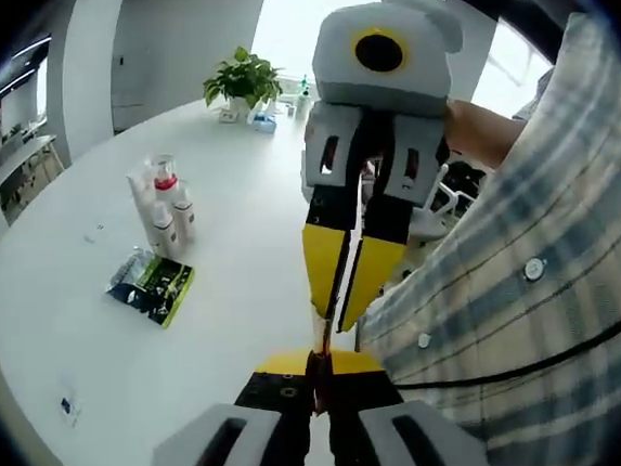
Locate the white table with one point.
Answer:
[78, 338]

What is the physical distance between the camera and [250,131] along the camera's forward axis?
34.67 inches

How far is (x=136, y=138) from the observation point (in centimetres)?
71.9

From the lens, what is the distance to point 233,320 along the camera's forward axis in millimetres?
312

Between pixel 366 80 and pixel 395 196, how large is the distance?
0.06 metres

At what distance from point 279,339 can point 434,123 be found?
31.8 centimetres

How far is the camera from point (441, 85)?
0.283ft

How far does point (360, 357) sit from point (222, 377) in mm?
248

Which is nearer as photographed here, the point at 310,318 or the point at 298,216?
the point at 310,318

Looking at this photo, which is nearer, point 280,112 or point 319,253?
point 319,253

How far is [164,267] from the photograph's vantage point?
340 millimetres

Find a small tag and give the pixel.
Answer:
[67, 406]

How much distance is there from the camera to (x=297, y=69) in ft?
6.25

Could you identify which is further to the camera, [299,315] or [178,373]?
[299,315]

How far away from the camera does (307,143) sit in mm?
122

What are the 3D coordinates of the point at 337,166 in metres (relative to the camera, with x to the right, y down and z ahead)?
(0.014, -0.035, 0.117)

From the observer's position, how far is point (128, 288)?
0.953 ft

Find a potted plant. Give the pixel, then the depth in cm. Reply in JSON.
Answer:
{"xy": [243, 78], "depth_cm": 81.1}

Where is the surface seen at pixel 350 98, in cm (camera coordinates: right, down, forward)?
(2.3, -7.8, 11.5)

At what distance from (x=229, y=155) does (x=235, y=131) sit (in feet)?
0.81
